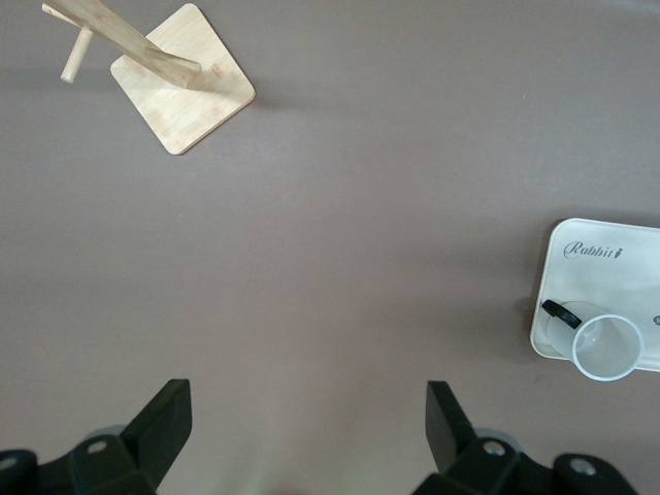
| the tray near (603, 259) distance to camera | 61 cm. |
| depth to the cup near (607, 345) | 59 cm. |
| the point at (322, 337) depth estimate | 64 cm. |
